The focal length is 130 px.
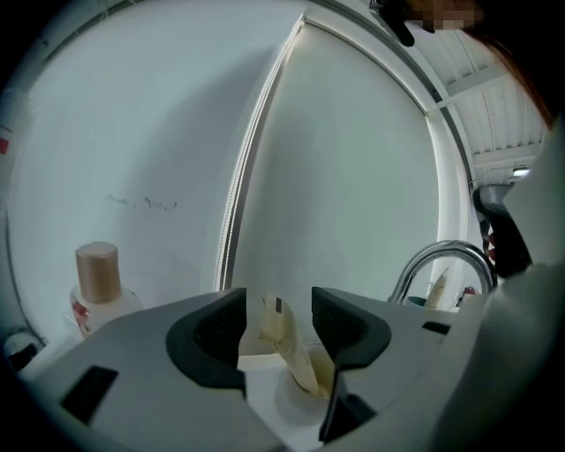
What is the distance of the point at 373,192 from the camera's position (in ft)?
1.434

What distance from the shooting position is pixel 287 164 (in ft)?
1.168

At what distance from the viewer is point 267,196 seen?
34.4cm

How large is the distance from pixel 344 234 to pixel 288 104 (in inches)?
18.58

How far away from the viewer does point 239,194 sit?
12.54 inches

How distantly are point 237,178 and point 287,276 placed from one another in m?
0.290

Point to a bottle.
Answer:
(98, 282)

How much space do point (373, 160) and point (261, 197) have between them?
46.8cm

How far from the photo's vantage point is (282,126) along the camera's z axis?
349 mm

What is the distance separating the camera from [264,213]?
34.3cm

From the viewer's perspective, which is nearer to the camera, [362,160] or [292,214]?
[292,214]

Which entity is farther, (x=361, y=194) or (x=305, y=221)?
(x=361, y=194)

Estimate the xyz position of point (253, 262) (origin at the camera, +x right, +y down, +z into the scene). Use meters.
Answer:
(-0.075, 0.099, 0.339)

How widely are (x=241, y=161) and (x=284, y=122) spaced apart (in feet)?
0.690

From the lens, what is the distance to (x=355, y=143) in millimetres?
426

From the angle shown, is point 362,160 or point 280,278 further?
point 362,160

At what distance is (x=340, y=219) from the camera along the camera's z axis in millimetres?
411

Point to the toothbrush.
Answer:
[284,340]

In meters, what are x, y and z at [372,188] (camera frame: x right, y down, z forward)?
(0.342, -0.138, 0.437)
